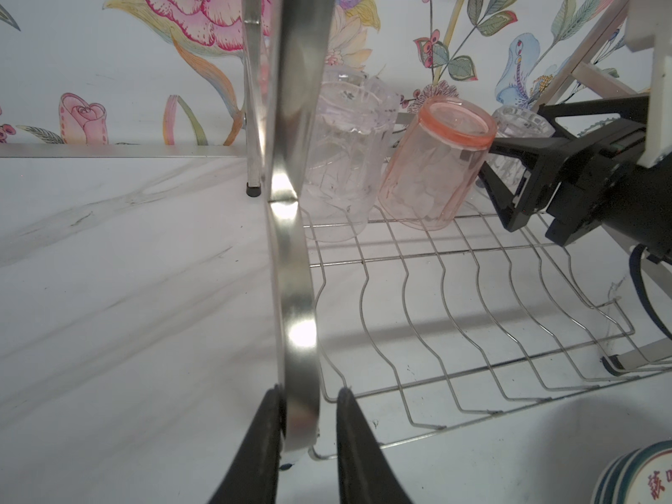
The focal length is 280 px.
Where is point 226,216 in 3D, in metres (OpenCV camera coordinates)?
(-0.112, -0.034, 0.278)

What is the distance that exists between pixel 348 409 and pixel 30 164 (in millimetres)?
374

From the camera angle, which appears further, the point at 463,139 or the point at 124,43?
the point at 124,43

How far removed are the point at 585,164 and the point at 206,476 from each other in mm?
294

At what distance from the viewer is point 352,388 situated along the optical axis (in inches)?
8.63

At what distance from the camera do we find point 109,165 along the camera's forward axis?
0.277m

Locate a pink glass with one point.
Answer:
(434, 166)

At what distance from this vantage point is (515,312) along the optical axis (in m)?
0.296

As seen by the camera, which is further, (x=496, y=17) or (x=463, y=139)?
(x=496, y=17)

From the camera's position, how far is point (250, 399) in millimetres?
197

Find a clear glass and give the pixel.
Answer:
(342,152)

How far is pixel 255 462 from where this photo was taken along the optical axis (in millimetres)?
65

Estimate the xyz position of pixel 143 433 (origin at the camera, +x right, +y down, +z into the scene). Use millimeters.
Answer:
(-122, 108, 171)

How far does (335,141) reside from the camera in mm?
170

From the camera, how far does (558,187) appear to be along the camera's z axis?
207mm

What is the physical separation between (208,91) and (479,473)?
1.366 feet

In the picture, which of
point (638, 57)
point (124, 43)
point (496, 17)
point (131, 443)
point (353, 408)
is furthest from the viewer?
point (638, 57)

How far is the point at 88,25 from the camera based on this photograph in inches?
9.41

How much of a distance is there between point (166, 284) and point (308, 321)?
194mm
